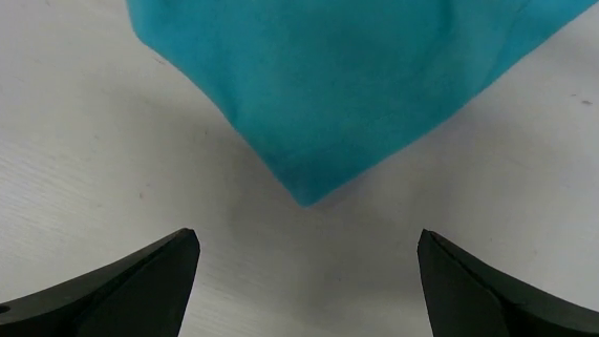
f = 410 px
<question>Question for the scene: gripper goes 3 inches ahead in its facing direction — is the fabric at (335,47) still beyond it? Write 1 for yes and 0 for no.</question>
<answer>0</answer>
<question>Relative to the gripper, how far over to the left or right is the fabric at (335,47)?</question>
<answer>0.4 inches right.</answer>
